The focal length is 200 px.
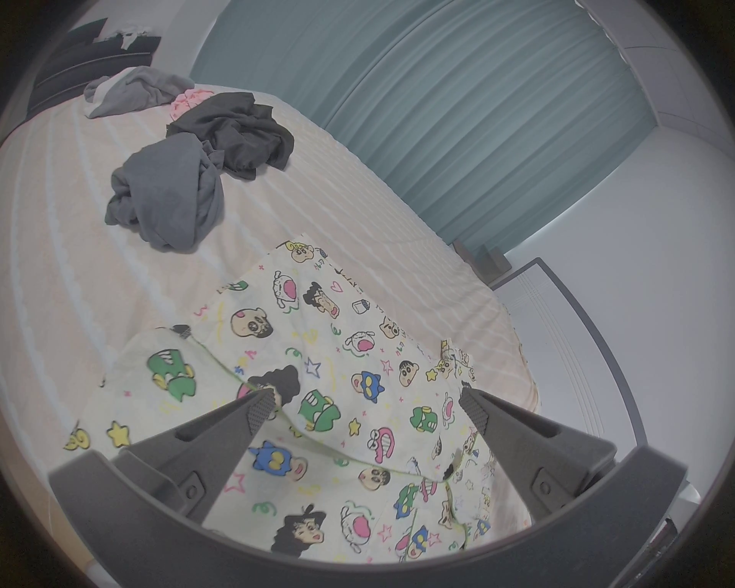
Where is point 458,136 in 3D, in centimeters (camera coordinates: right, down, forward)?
(60.4, -103.9, 102.1)

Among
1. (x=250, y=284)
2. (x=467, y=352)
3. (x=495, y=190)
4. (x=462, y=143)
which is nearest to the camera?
(x=250, y=284)

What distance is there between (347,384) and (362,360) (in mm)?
46

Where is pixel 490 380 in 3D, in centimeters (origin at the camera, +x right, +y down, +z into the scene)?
(34.6, 24.2, 47.3)

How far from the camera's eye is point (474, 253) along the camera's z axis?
5.120ft

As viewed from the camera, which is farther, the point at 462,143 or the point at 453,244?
the point at 453,244

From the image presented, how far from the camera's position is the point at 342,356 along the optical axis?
0.256m

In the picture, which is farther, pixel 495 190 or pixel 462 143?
pixel 495 190

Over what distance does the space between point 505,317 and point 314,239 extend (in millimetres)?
819

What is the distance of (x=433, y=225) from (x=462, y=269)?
65.1 cm

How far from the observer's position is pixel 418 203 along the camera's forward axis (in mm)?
1386

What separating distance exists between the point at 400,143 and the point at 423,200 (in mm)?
441

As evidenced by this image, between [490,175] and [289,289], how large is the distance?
5.079ft

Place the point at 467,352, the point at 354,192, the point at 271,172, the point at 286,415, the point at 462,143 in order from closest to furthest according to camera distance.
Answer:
1. the point at 286,415
2. the point at 271,172
3. the point at 467,352
4. the point at 354,192
5. the point at 462,143

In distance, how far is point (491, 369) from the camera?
501 millimetres

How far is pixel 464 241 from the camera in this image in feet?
4.937

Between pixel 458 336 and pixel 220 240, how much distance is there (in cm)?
57.8

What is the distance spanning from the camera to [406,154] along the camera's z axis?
3.879 feet

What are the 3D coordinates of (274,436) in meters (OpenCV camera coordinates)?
(-0.085, 0.132, 0.149)

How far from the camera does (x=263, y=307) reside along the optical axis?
0.705ft

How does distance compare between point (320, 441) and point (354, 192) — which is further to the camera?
point (354, 192)

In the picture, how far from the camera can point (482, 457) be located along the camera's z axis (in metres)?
0.293

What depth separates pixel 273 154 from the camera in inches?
15.01
